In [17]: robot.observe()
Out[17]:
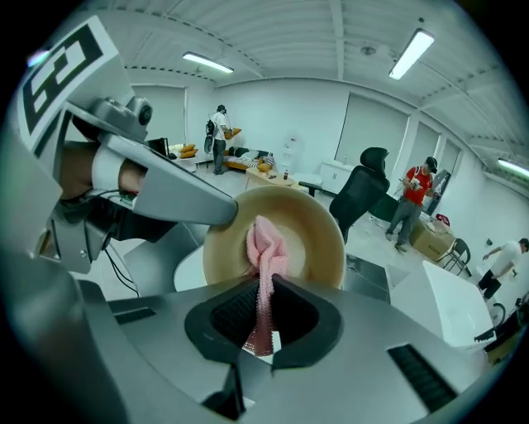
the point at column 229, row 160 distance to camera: 3.32 m
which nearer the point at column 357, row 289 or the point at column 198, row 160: The point at column 357, row 289
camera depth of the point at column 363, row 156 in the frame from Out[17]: 0.82 m
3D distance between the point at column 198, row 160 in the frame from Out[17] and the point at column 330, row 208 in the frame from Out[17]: 4.25 m
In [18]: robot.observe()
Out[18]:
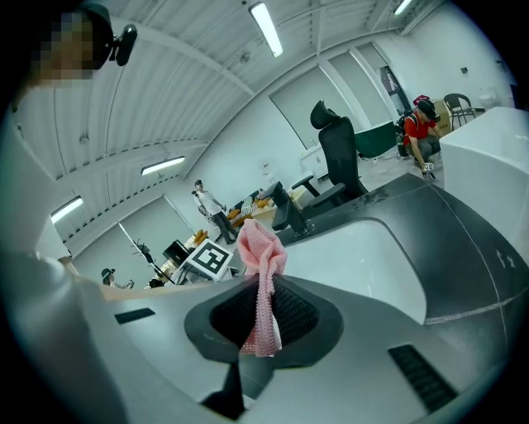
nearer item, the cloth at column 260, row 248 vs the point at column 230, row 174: The cloth at column 260, row 248
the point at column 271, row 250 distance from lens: 0.11 m
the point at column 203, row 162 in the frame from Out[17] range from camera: 3.83 m
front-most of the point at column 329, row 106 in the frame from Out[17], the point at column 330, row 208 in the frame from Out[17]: The point at column 330, row 208 in the frame from Out[17]
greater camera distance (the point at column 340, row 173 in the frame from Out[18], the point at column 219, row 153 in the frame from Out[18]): The point at column 219, row 153 in the frame from Out[18]
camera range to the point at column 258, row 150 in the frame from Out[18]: 3.10 m
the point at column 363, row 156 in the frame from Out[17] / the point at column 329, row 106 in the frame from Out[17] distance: 2.45 m
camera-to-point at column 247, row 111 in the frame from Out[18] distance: 2.65 m
